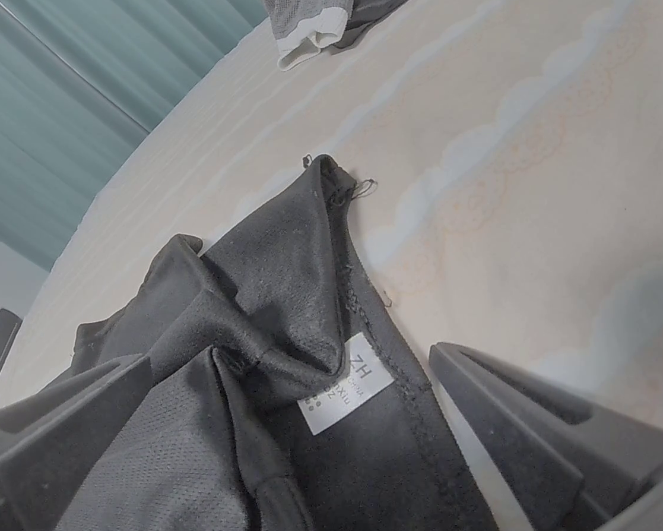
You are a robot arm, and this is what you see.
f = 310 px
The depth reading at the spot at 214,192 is 22.9 cm.
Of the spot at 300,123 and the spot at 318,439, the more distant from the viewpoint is the spot at 300,123.
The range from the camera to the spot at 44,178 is 137.1 cm.
